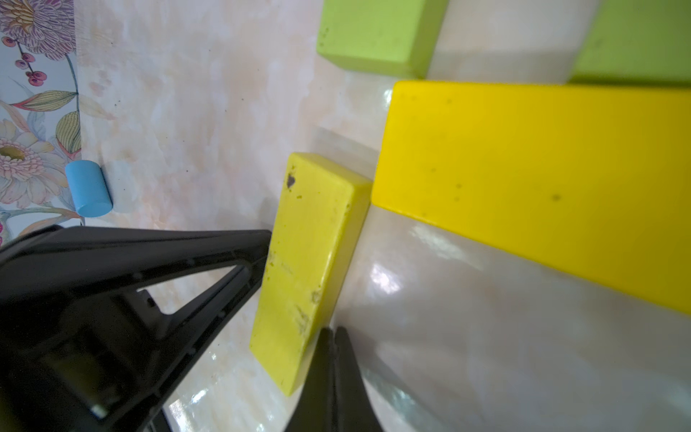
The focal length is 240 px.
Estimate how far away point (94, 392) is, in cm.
6.7
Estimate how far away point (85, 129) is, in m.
0.32
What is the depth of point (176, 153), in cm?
16.4
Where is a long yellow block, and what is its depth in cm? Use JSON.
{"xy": [550, 171], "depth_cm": 4.3}
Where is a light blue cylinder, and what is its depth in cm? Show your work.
Pixel: (90, 194)
Opposite edges: (80, 160), (97, 216)
Apparent size = sqrt((97 - 80)^2 + (216 - 160)^2) = 59 px
Real size: about 6.3 cm
Distance = focal length * real size / apparent size = 240 * 6.3 / 59 = 25.6 cm
